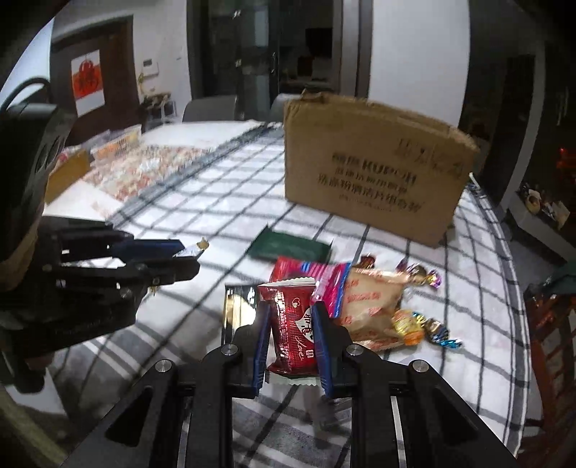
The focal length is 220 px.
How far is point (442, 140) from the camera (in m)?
0.17
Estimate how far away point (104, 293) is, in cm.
7.6
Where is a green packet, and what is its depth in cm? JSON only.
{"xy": [270, 244], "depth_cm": 25.4}
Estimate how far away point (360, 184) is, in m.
0.26
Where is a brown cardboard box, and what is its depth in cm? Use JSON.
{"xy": [392, 169], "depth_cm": 22.2}
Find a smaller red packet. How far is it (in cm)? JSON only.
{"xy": [288, 296], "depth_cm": 12.0}
